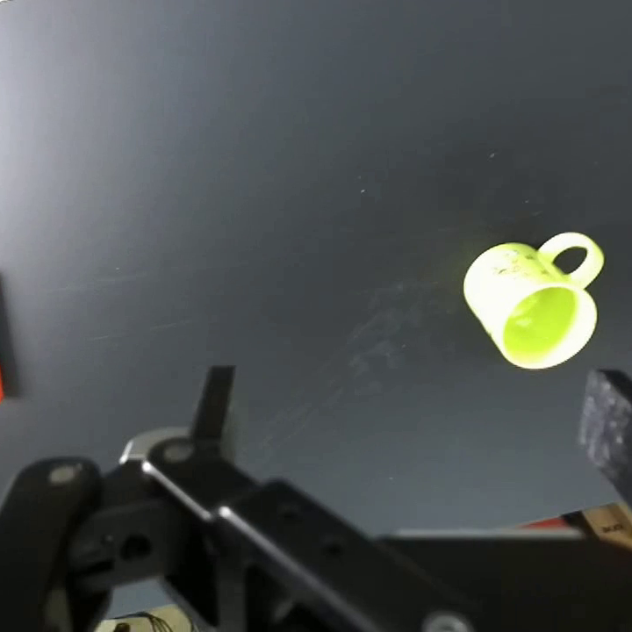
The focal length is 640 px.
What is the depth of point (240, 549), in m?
0.091
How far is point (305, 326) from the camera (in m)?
0.661
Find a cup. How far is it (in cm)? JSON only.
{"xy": [549, 326], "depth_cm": 61.6}
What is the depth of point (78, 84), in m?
0.526
